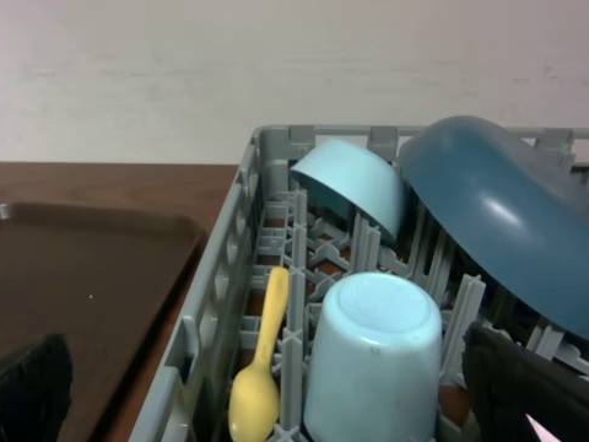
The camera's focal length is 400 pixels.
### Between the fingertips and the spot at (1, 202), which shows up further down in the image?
The fingertips.

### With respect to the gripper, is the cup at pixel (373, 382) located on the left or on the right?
Right!

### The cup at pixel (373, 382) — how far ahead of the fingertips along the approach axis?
63 millimeters.

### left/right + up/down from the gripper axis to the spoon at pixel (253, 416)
Left: 4 millimeters, down: 132 millimeters.

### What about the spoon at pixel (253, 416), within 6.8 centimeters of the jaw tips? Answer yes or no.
No

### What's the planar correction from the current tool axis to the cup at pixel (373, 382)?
Right: 52 millimeters, down: 73 millimeters.

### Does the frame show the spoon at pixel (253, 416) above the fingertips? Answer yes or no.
No.

